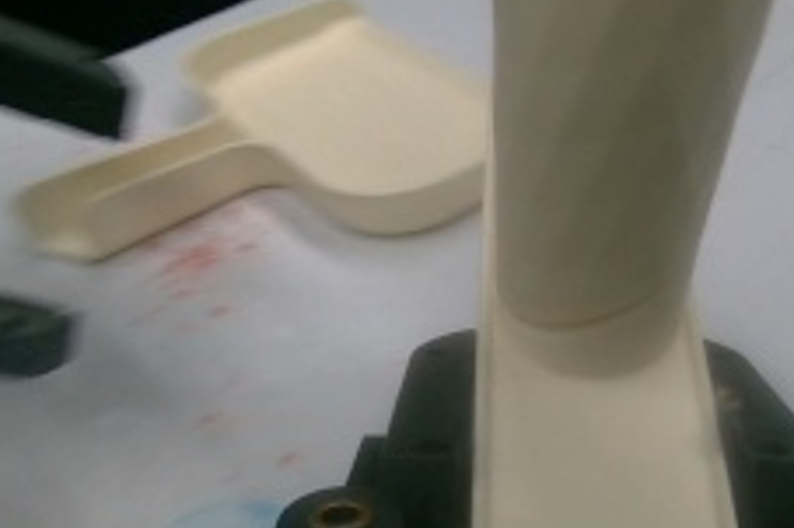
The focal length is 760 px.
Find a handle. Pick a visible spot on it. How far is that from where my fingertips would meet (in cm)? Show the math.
Where the fingertips would meet: pixel (569, 418), depth ≈ 11.2 cm
Handle: pixel (117, 201), depth ≈ 25.6 cm
Forward = object depth - fingertip depth = 25.6 - 11.2 = 14.4 cm
Right of the fingertips ≈ -14.1 cm
Down from the fingertips ≈ -6.5 cm
Total distance = √(forward² + right² + down²) = √(14.4² + (-14.1)² + (-6.5)²) = 21.2 cm
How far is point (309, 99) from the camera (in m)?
0.331
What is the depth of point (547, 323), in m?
0.095
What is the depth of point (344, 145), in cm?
30.2
